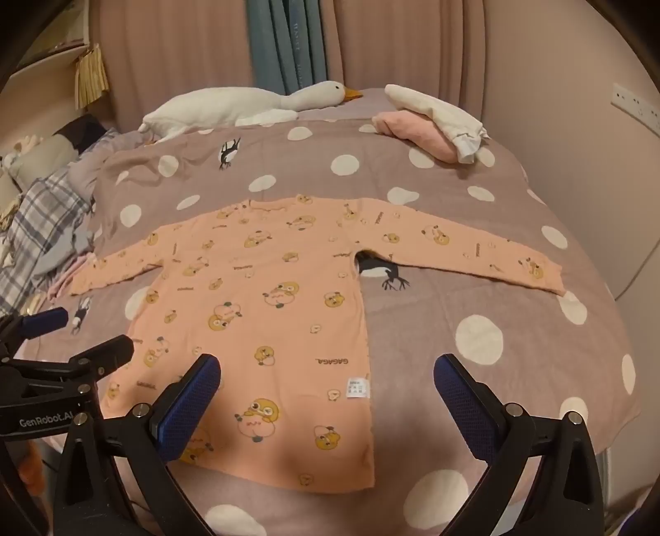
Q: how far past pixel [393, 470] is pixel [491, 230], depth-wise
(in inches) Format: JSON
A: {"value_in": 7.9}
Q: Pixel [458, 459] — depth? (in inches) Format: JSON
A: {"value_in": 6.9}
Q: How far is pixel [350, 227] away from pixel [491, 230]? (in inches) Format: JSON
A: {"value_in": 10.0}
